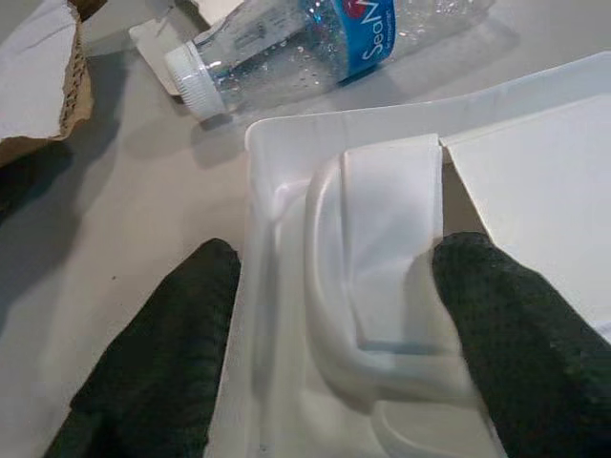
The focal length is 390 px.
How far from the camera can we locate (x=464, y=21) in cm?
18.9

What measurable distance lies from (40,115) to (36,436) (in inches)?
5.17

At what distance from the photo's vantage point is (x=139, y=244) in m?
0.152

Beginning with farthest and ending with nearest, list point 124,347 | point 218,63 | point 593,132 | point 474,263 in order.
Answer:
point 218,63, point 593,132, point 474,263, point 124,347

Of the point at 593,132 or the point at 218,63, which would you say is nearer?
the point at 593,132

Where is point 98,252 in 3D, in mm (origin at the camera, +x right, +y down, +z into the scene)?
(-84, 9, 154)

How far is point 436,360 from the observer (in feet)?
0.290

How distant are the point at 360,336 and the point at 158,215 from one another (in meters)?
0.104

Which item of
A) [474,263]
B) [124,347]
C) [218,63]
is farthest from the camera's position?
[218,63]

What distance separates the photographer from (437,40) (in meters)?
0.189

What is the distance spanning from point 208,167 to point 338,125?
0.063 m

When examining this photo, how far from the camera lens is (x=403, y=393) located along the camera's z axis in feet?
0.303

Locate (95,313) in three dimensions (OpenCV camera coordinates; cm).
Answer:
(-7.7, 3.0, 13.8)

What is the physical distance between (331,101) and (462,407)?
0.138 metres

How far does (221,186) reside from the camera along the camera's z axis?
0.162 metres

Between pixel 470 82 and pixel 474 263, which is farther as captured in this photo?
pixel 470 82

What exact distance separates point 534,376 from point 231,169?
0.442 feet

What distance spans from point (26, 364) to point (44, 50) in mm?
145

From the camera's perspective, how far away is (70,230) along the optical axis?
0.163 metres

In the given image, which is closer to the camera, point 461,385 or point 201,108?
point 461,385

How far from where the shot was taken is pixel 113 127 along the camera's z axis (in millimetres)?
199

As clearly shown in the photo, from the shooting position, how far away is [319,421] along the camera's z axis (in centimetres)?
10.2

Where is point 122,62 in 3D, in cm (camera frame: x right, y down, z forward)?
(-11.4, -10.1, 23.4)
